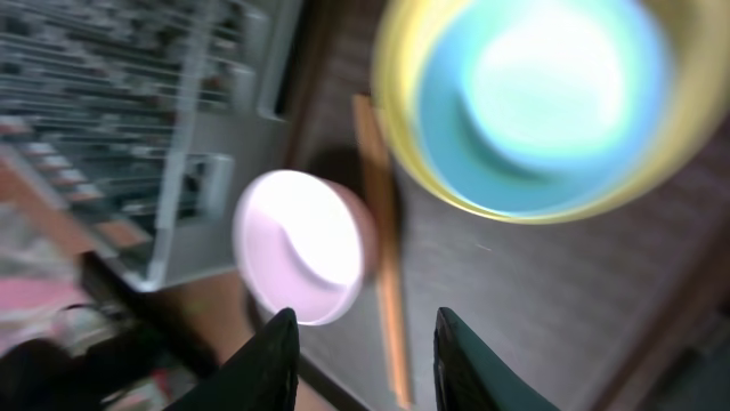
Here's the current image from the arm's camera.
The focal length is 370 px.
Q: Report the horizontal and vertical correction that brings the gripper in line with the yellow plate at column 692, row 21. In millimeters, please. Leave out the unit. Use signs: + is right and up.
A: (164, 78)
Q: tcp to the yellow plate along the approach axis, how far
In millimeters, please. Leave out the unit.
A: 133
